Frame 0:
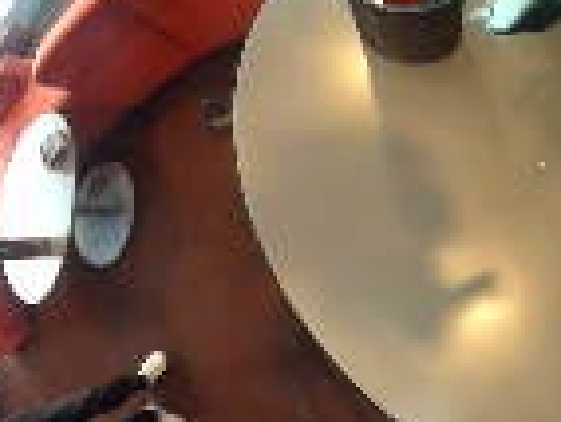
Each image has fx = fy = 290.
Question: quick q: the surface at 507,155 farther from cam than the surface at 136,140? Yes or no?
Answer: no

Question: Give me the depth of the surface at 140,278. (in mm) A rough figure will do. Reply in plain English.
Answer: 1444 millimeters from the camera.

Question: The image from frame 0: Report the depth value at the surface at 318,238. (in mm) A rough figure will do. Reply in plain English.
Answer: 325 millimeters or so.

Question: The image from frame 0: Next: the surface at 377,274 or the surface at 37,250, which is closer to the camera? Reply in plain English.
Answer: That's the surface at 377,274.

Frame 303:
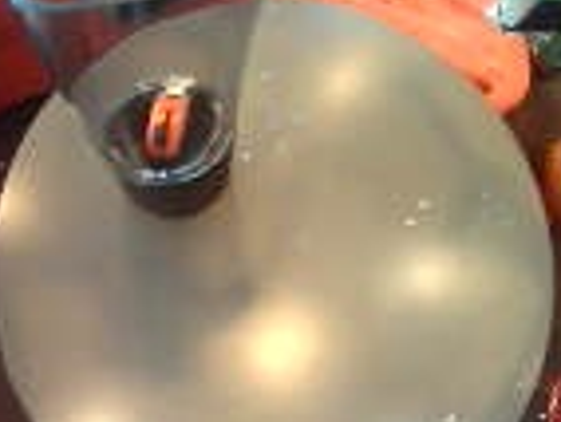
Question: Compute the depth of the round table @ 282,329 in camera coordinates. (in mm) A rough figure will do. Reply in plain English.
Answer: Somewhere near 306 millimeters.

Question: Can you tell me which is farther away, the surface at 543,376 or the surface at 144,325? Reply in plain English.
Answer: the surface at 543,376

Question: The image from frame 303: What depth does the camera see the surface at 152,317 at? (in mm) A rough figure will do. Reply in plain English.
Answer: 279 millimeters.

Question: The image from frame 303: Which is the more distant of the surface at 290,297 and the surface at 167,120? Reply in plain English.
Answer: The surface at 290,297 is farther.

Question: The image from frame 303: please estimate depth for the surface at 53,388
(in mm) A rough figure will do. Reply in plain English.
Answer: Its depth is about 227 millimeters.

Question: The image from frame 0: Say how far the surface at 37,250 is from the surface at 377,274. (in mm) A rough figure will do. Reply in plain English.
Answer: Looks like 1319 millimeters.

